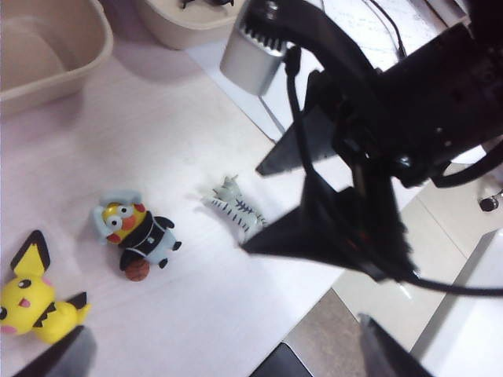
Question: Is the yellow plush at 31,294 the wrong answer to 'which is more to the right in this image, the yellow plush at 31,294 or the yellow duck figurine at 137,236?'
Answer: yes

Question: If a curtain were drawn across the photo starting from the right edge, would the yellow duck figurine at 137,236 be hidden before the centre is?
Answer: no

